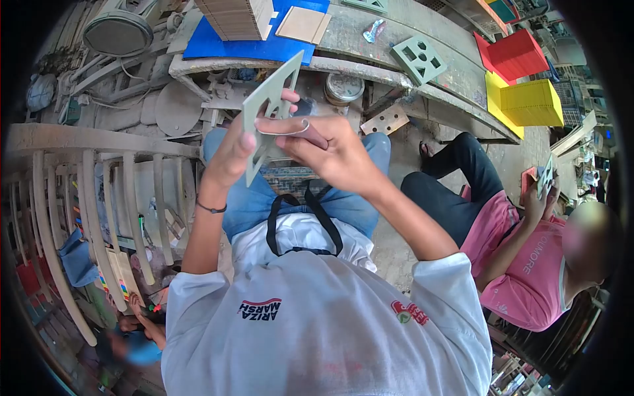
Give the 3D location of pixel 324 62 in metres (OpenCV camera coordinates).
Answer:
(0.027, -0.343, 0.409)

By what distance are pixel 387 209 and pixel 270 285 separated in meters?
0.17

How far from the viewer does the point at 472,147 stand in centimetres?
59.9

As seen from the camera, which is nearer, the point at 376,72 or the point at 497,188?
the point at 376,72

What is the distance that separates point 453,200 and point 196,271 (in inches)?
29.36

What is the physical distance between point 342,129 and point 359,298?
0.18m

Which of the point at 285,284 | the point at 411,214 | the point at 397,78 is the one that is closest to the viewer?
the point at 411,214

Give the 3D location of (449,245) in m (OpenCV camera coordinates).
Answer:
(0.212, 0.065, 0.258)

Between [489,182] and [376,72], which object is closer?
[376,72]

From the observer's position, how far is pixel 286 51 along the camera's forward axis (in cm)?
37.7

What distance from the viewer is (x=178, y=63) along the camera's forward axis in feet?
1.21

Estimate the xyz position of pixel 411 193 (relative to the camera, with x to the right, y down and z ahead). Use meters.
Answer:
(0.352, -0.036, 0.667)

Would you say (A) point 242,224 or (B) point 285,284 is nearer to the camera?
(B) point 285,284

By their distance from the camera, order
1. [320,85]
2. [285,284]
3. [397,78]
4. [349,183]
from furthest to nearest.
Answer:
1. [320,85]
2. [397,78]
3. [285,284]
4. [349,183]

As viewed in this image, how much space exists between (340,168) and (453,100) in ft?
1.81

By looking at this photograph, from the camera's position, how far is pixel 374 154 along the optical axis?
0.53m

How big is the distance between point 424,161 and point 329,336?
115.6cm

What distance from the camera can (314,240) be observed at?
1.311 feet

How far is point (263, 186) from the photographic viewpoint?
506 millimetres

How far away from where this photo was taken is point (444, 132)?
1051 millimetres

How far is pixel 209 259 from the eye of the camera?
0.924 ft

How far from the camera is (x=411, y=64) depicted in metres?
0.38

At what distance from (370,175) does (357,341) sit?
6.56 inches
